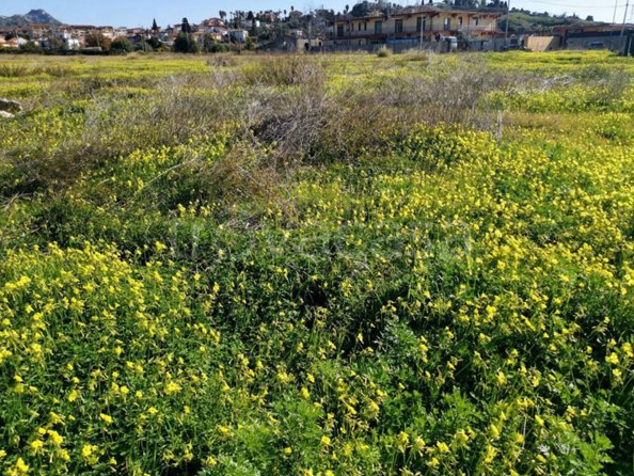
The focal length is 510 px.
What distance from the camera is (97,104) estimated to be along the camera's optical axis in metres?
10.6

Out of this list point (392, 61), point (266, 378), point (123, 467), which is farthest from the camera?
point (392, 61)

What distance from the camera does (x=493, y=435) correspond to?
2588 mm

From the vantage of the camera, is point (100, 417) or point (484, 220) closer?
point (100, 417)

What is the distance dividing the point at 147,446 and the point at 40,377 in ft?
2.66

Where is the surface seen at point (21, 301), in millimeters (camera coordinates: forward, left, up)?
(3731, 2164, -466)

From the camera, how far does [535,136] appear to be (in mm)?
9203

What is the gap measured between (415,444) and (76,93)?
14448mm

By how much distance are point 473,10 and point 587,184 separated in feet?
211

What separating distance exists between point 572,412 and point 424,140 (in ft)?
20.6

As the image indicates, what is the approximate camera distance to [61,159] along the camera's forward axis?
712 cm

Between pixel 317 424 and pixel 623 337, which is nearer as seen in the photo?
pixel 317 424

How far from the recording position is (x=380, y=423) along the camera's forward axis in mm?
2975

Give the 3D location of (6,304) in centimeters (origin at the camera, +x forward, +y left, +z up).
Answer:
(360, 219, -47)

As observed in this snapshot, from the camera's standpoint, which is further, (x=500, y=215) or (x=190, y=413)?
(x=500, y=215)

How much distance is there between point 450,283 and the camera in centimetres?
414

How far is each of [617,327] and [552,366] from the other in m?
0.64

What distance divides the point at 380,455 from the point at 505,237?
9.84ft

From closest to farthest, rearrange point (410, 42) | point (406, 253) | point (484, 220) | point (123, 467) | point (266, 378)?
point (123, 467)
point (266, 378)
point (406, 253)
point (484, 220)
point (410, 42)

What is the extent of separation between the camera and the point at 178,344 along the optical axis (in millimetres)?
3397

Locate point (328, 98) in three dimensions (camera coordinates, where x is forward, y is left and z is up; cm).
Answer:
(955, -21, 262)

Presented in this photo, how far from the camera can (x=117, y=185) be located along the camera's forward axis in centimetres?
664

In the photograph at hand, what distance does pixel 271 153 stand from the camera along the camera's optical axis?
7797 mm
